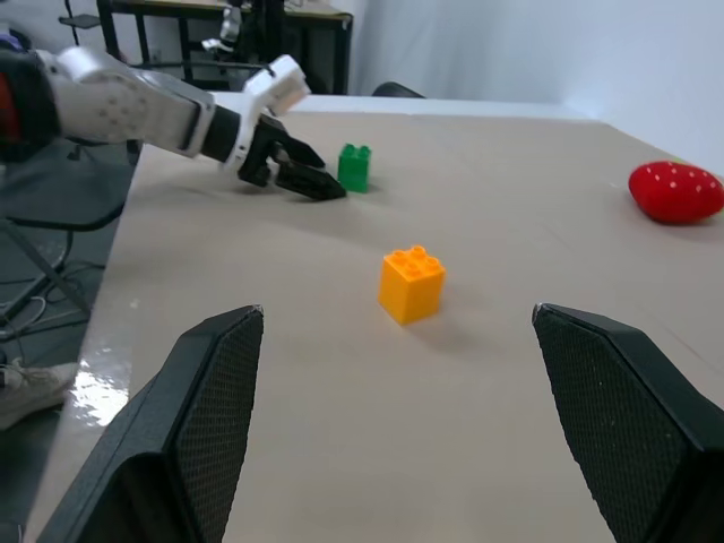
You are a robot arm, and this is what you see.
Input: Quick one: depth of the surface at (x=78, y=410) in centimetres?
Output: That's 22.4cm.
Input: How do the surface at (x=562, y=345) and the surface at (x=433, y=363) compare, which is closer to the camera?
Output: It looks like the surface at (x=562, y=345) is nearer.
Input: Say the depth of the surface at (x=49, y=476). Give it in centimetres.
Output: Estimated at 19.5cm.
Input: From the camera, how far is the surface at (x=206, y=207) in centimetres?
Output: The camera is 40.3cm from the surface at (x=206, y=207).
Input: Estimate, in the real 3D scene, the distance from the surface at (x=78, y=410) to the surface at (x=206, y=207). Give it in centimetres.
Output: About 21.9cm, straight-line.
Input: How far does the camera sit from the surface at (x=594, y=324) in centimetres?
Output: It's about 8.1cm away.
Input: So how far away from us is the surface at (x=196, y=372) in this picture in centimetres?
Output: The camera is 6.9cm from the surface at (x=196, y=372).
